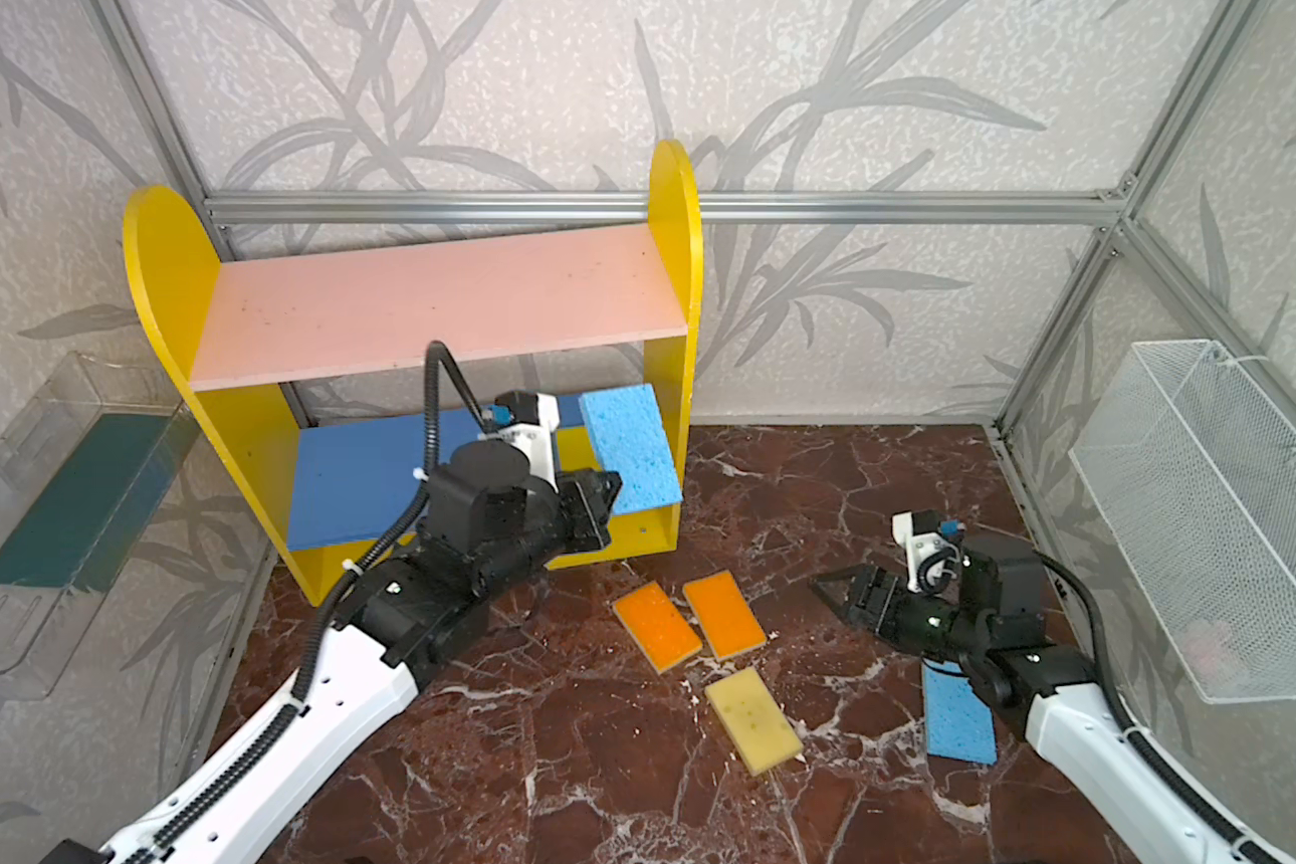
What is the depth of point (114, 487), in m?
0.665
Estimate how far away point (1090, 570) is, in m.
1.083
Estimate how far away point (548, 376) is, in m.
1.212
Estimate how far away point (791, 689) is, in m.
0.938
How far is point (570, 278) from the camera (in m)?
0.820
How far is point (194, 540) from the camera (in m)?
0.983
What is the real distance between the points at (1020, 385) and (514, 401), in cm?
94.9
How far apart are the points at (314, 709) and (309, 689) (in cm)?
1.4
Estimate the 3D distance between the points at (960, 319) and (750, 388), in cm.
33.4
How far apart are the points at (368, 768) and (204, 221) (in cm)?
71.8
